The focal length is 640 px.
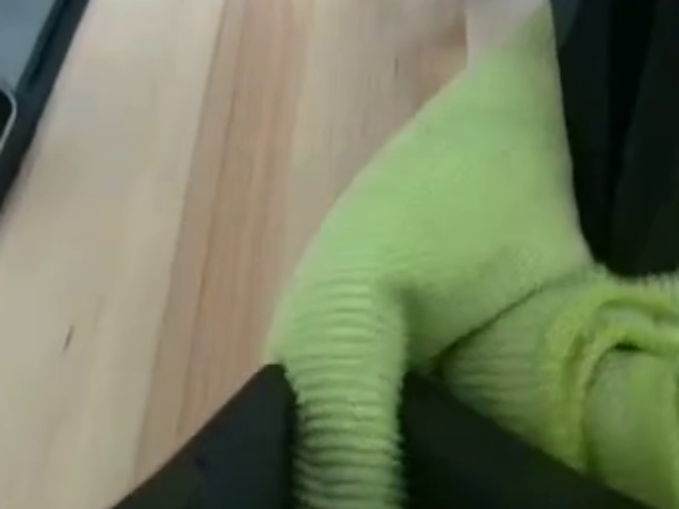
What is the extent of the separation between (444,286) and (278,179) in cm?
6.8

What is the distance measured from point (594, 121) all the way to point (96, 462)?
0.121 metres

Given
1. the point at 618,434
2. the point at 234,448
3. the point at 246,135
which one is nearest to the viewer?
the point at 234,448

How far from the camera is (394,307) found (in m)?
0.097

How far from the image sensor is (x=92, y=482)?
0.128m

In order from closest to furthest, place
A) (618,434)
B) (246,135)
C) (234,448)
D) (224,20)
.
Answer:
(234,448)
(618,434)
(246,135)
(224,20)

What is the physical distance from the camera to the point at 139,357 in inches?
5.59

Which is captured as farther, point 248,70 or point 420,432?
point 248,70

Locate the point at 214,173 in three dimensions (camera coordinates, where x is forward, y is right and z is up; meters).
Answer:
(0.166, -0.032, 0.021)

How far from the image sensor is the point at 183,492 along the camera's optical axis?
0.062 m

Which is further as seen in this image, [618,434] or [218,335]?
[218,335]

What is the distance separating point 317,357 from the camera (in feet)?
0.300

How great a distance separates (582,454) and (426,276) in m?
0.034

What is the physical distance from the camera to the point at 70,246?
17.0 cm

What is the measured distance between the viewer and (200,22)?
0.206 meters

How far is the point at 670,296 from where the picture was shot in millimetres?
102

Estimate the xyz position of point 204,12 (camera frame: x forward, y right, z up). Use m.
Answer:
(0.208, -0.043, 0.078)

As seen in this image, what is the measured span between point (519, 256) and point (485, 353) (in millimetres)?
17

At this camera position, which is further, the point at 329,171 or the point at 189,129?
the point at 189,129

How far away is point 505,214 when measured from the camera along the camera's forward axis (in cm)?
10.8

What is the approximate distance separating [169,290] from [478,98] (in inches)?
3.14

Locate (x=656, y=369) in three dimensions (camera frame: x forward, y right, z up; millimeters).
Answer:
(95, 45, -16)

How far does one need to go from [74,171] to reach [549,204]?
0.449 feet
